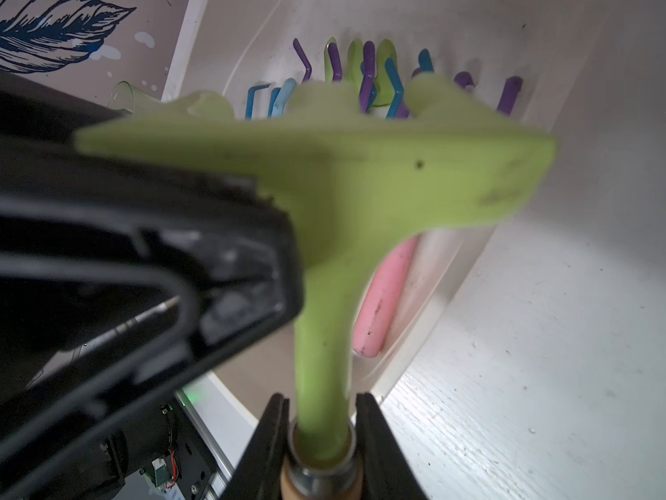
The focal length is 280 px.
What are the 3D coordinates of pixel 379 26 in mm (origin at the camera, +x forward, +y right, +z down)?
(239, 39, -177)

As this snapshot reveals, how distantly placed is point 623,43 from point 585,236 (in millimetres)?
105

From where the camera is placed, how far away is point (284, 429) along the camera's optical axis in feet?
0.265

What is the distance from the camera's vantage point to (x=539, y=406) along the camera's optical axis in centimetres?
18.8

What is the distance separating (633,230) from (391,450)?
0.193 m

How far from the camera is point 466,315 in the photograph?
0.208 m

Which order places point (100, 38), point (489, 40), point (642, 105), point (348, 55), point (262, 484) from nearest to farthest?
point (262, 484)
point (642, 105)
point (489, 40)
point (348, 55)
point (100, 38)

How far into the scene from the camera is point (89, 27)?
34.3cm

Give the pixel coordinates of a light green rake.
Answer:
(350,182)

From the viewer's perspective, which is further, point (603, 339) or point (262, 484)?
point (603, 339)

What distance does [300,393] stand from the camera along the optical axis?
0.230 ft

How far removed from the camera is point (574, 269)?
0.181 m

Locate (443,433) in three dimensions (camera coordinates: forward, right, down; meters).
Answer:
(0.214, 0.081, 0.127)

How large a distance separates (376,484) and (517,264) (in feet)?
0.582

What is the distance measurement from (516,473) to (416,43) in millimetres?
297

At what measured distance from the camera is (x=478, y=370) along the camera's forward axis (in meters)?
0.204

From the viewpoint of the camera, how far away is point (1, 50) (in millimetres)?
297
